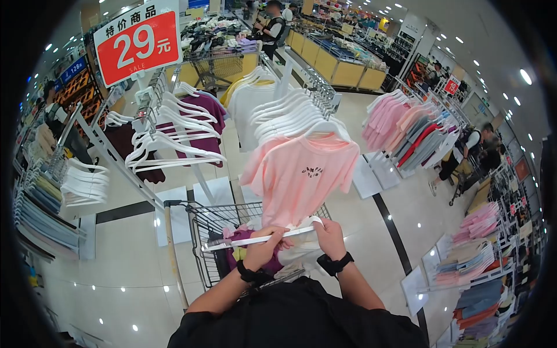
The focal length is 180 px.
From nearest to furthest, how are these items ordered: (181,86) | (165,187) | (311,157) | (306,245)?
1. (306,245)
2. (311,157)
3. (181,86)
4. (165,187)

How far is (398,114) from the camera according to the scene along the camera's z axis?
1.305 meters

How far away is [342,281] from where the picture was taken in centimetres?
39.9

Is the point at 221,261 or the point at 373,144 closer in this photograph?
the point at 221,261

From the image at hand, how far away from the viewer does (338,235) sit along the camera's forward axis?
0.441 meters

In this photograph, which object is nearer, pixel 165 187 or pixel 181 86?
pixel 181 86

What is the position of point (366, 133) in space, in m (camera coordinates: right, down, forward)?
(0.894, -0.490, 1.729)

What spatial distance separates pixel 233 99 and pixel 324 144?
0.744 meters

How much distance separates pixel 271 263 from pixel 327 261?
478 mm

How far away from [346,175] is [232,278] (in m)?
0.652

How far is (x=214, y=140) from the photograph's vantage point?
45.10 inches

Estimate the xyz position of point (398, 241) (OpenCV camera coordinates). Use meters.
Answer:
(1.420, 0.765, 1.769)

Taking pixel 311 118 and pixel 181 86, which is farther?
pixel 181 86

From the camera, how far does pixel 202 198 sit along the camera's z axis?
1627 mm

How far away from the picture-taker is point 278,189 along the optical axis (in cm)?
75.7

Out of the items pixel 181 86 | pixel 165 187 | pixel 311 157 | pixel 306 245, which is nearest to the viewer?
pixel 306 245

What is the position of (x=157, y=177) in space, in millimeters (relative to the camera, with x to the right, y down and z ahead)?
(-969, -18, 1132)

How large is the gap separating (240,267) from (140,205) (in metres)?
1.416

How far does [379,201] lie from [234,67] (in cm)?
267.3

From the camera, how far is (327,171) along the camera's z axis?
74.1cm

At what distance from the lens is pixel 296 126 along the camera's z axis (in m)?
0.564

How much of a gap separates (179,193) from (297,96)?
5.070 feet

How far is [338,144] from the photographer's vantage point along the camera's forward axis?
633 millimetres
